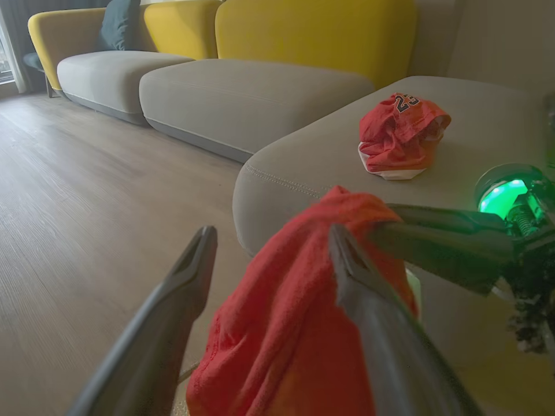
the cloth seen at (284, 335) depth (from camera) - 11.9cm
pixel (95, 68) depth - 169.6cm
distant one of pixel (88, 153), pixel (219, 197) - Pixel (88, 153)
pixel (525, 41) z-depth - 117.6cm
pixel (278, 153) vs pixel (118, 310) nearer - Pixel (278, 153)
pixel (69, 331) range from camera - 67.7cm
